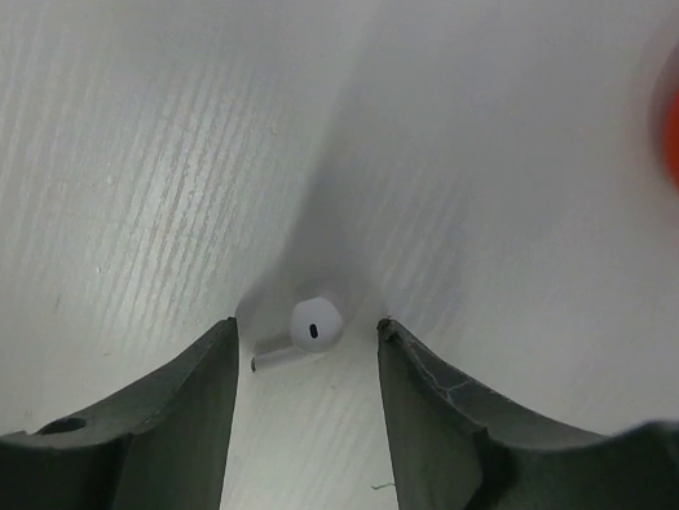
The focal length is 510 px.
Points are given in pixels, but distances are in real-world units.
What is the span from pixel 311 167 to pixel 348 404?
7.4cm

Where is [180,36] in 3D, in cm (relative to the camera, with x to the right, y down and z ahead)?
(-4.1, -5.6, 13.0)

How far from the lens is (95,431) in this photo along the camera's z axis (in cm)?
6.7

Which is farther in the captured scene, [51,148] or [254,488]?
[254,488]

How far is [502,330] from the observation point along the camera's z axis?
0.150 metres

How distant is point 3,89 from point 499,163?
5.37 inches

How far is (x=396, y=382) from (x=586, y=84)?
8.9cm

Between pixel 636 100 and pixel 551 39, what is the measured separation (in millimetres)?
27

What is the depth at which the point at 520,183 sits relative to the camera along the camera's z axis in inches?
5.44

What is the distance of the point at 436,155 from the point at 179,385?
8.8 centimetres

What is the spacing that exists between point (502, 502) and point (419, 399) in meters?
0.038

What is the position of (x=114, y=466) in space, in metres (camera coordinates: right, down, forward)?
(-0.025, 0.024, 0.054)

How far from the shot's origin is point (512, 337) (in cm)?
15.0

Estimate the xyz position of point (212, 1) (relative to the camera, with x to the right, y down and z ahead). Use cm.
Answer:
(-3.2, -6.4, 12.8)

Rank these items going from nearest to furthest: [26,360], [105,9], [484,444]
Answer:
[484,444], [105,9], [26,360]

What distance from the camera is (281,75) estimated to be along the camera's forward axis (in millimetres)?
132

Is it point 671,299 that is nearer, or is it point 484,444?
point 484,444

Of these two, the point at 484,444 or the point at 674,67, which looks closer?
the point at 484,444

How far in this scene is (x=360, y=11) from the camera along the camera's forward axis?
0.418 feet

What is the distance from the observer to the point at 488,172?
0.452 feet

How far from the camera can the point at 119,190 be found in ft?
0.464

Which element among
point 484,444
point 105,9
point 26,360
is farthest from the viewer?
point 26,360

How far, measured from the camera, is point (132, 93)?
13.4 cm
